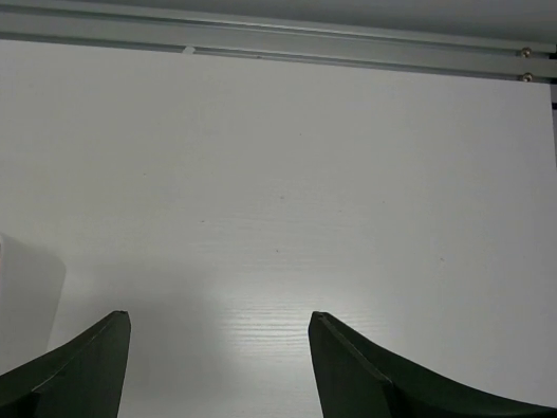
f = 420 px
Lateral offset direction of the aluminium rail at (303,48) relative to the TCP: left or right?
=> Right
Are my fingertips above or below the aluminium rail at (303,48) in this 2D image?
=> Below
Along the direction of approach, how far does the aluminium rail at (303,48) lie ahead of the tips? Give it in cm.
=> 35.4 cm
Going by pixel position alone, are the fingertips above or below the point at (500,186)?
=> Below
